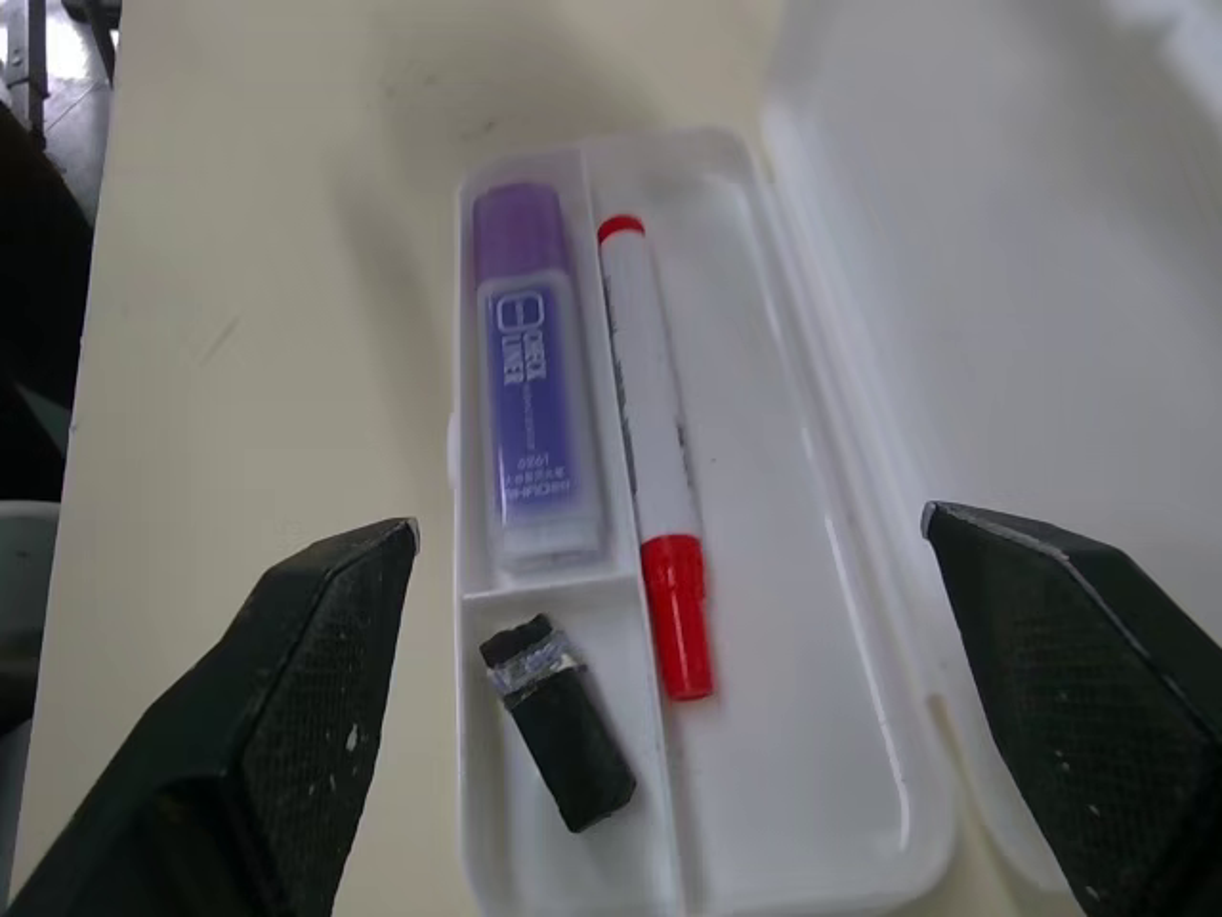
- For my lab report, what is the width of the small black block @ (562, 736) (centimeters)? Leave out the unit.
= 1.7
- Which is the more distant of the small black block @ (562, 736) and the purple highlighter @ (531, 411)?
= purple highlighter
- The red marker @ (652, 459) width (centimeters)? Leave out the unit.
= 1.3
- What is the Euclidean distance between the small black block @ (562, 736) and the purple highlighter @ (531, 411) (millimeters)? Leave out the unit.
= 73
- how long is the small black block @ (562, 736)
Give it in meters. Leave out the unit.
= 0.042
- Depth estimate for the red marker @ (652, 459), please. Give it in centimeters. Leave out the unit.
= 18.4
